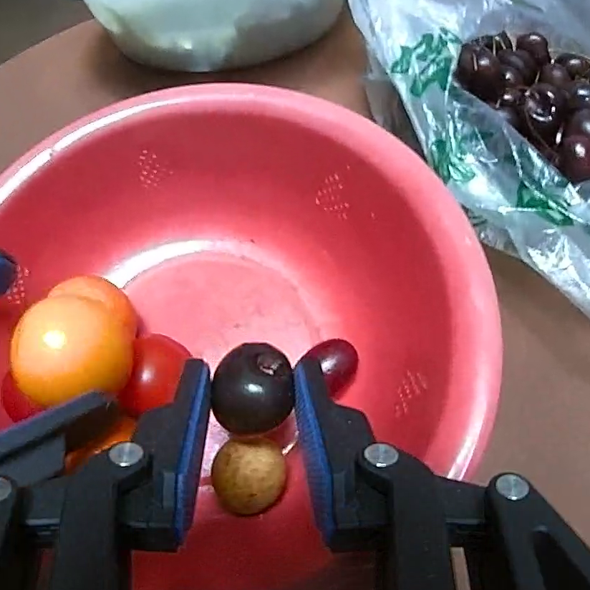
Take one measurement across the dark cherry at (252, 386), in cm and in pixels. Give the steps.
Actual size ≈ 2.7 cm
Opposite edges: (252, 343), (252, 434)
Size in pixels = 434 - 343 = 91 px
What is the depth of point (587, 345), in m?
0.15
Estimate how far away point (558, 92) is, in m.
0.18
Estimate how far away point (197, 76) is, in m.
0.28
